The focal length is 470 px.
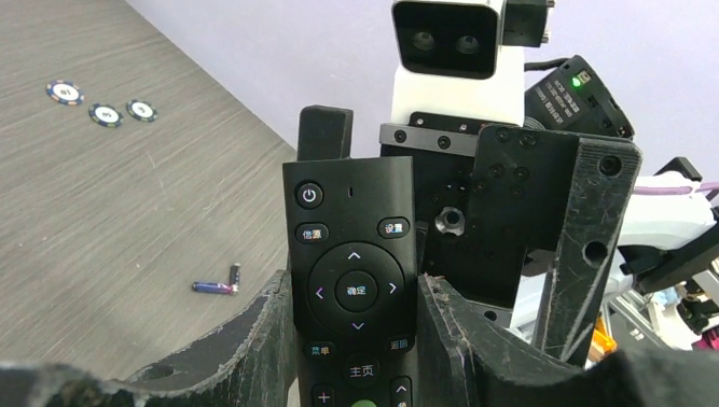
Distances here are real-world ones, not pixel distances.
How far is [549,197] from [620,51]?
1.856ft

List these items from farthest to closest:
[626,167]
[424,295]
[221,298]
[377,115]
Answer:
1. [377,115]
2. [221,298]
3. [626,167]
4. [424,295]

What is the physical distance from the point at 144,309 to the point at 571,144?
459 mm

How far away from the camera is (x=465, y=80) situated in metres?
0.206

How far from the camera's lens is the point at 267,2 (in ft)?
2.499

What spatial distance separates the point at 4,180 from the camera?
48.9cm

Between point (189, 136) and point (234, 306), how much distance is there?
0.276 m

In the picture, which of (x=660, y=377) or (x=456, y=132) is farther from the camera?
(x=456, y=132)

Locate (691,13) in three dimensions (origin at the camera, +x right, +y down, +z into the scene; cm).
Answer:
(42.6, -24.4, 59.1)

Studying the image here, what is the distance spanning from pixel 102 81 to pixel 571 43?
0.654 m

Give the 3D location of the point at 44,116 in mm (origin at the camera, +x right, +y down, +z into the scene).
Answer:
(-375, -103, 565)

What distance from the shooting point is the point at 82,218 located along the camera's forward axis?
0.514 m

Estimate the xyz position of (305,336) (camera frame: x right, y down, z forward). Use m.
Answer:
(-0.016, 0.041, 0.142)

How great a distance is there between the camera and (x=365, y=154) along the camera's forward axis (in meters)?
0.825

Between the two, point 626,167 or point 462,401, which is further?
point 626,167

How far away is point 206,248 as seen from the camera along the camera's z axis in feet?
1.928

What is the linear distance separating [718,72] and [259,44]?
679 mm

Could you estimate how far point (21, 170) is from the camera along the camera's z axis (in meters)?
0.506

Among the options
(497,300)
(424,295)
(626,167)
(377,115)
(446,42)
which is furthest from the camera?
(377,115)

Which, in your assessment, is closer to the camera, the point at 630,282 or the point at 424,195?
the point at 424,195

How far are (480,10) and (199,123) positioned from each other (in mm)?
624

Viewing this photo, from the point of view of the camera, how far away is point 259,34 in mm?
790

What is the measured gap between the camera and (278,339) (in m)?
0.097
